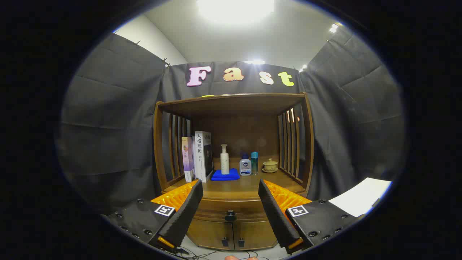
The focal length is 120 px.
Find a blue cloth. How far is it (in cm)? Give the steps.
Pixel: (233, 176)
Edge pixels: (212, 175), (238, 173)
Size in the image = √((238 - 212)² + (175 - 173)²) = 26 px
True size ≈ 12.1 cm
Distance from the camera = focal length × true size / size in the image = 120 × 12.1 / 26 = 55.8 cm
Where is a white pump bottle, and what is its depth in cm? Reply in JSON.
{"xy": [223, 155], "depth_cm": 58.6}
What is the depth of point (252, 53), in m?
2.199
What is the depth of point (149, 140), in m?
0.811
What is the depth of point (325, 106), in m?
0.919
